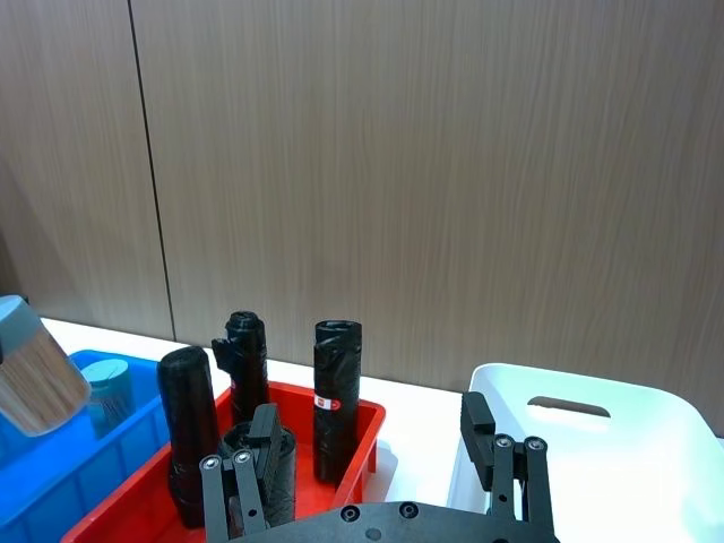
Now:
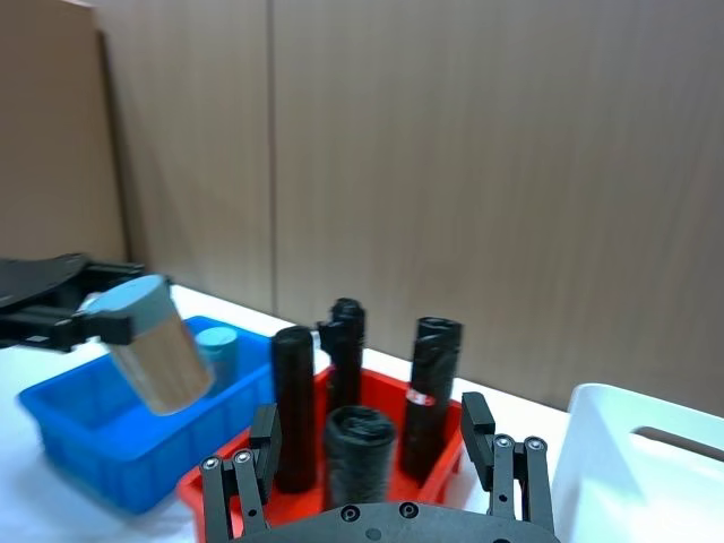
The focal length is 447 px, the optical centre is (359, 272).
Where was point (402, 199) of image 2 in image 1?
[294, 206]
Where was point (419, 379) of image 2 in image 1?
[322, 384]
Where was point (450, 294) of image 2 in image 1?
[352, 296]
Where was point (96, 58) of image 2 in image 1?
out of view
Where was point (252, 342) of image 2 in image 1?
[146, 370]
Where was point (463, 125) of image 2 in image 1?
[345, 128]
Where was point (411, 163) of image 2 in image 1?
[298, 169]
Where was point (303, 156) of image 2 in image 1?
[187, 170]
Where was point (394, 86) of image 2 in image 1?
[273, 93]
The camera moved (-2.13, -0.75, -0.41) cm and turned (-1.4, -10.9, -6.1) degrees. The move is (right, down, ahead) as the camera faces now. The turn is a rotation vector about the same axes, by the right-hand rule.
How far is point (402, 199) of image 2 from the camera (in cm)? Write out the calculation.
In image 1: (294, 206)
Lens distortion: small
With the camera's turn undone = (294, 206) rotated by (1.4, 10.9, 6.1) degrees = (387, 193)
Shift in x = 387 - 402 = -15 px
Pixels from centre = 387 - 359 = 28 px
Depth = (focal length * move right - pixels from centre * move ahead) / shift = (447 * (-2.13) - 28 * (-0.41)) / (-15) = (-952.11 - (-11.48)) / (-15) = -940.63 / (-15) = 62.7 cm
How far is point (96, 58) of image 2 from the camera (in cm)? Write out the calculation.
In image 1: out of view, so can't triangulate
Depth by eye: about 82.2 cm
